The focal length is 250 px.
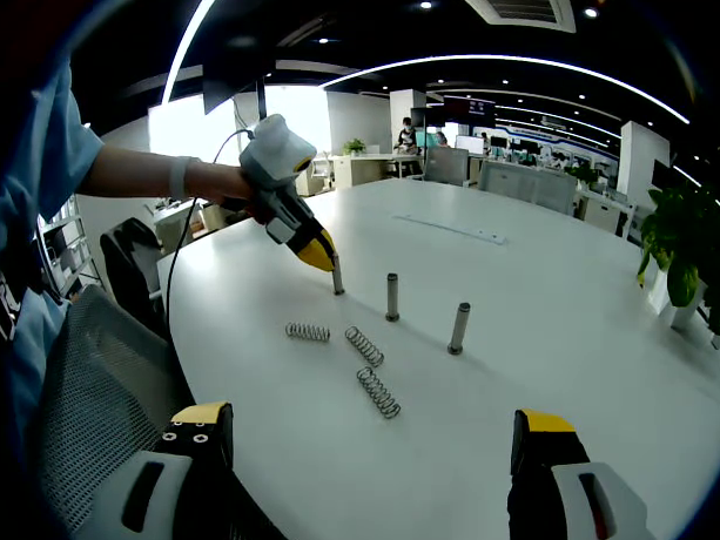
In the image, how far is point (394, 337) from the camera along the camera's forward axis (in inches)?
10.42

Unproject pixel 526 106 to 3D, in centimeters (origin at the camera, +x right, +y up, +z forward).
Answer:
(369.1, 385.7, 377.3)

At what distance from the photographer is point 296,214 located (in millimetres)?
310

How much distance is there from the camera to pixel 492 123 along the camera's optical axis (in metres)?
2.171

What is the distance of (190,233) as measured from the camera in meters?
2.116

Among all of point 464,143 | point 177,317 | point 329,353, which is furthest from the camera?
point 464,143

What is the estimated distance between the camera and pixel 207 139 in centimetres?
312.6

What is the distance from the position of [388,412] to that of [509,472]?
0.382 feet

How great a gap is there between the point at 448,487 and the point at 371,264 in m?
0.342

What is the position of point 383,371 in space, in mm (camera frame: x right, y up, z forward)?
(22, -98, 225)

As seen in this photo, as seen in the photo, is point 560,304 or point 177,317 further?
point 177,317

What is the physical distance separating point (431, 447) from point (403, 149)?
4.468m

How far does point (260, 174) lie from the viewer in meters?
0.244

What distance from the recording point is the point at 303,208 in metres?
0.315

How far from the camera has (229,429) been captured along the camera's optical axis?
3.36 inches

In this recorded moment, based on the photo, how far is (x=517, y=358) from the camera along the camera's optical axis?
215 mm

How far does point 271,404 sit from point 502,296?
32.2 cm

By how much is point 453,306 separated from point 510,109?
656.4 cm

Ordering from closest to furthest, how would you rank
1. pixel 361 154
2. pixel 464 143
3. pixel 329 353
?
pixel 329 353, pixel 464 143, pixel 361 154

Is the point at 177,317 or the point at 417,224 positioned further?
the point at 417,224

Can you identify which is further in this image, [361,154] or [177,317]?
[361,154]

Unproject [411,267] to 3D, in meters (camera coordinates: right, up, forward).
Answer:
(0.084, 0.005, 0.401)

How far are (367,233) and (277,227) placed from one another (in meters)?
0.305
